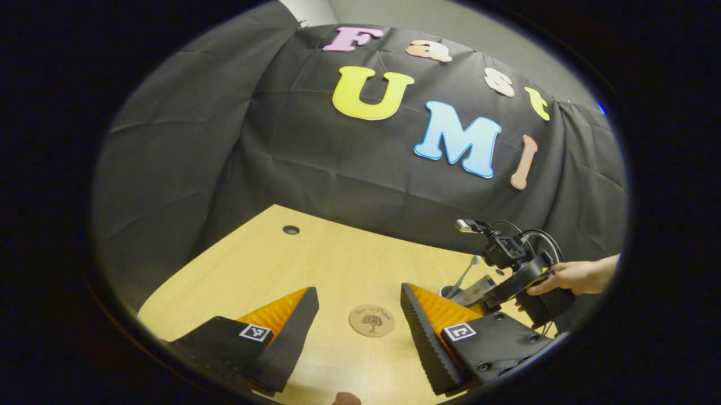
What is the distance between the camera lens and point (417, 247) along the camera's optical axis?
72.7cm

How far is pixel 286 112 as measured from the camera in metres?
0.755

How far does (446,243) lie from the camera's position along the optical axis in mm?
825

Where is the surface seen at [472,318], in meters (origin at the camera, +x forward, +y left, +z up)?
(0.073, -0.070, -0.081)

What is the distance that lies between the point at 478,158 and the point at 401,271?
2.304 ft

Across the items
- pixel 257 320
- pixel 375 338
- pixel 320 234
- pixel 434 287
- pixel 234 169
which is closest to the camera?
pixel 257 320

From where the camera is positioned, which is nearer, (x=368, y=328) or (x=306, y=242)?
(x=368, y=328)

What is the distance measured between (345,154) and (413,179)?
33.6 centimetres

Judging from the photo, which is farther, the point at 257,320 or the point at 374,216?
the point at 374,216

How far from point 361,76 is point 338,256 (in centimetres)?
97.3

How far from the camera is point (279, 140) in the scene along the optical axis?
78.7 centimetres

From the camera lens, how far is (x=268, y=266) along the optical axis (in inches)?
14.72

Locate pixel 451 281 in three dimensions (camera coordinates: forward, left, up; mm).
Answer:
(511, -313, -304)

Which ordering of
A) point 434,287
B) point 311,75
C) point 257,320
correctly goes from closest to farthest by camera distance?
point 257,320 → point 434,287 → point 311,75

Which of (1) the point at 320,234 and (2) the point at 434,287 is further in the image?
(1) the point at 320,234

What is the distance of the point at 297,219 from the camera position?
2.207 feet

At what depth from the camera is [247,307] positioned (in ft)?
0.762

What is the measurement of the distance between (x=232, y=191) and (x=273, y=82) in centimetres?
77.9

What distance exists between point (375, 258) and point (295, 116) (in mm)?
832

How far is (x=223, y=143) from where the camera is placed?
0.664 m

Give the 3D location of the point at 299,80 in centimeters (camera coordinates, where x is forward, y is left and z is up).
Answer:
(71.5, 34.6, 78.4)

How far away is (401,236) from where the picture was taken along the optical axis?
84.7cm

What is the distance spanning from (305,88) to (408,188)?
0.812 m
